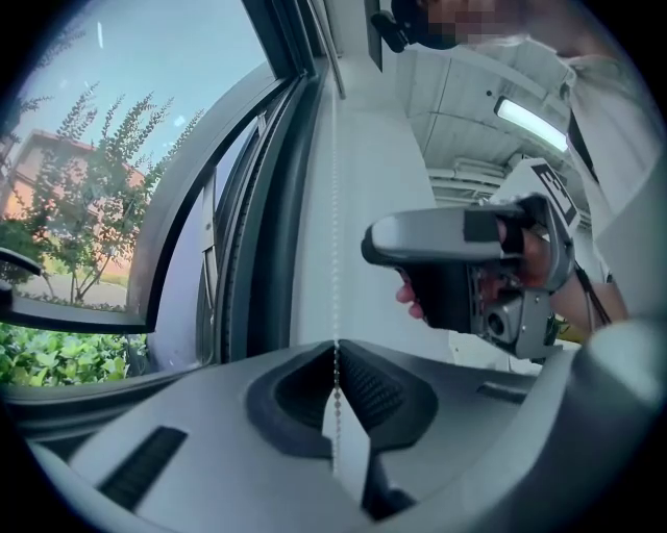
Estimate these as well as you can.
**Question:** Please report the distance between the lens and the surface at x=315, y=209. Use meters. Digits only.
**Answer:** 0.259

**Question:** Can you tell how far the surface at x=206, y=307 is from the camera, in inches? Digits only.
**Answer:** 8.0

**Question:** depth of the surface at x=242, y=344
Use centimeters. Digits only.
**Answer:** 16.3

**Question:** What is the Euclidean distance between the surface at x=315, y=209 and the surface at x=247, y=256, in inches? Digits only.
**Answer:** 5.4

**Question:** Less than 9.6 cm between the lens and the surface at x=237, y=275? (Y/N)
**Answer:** N

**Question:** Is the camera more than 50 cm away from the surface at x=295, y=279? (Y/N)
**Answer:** N

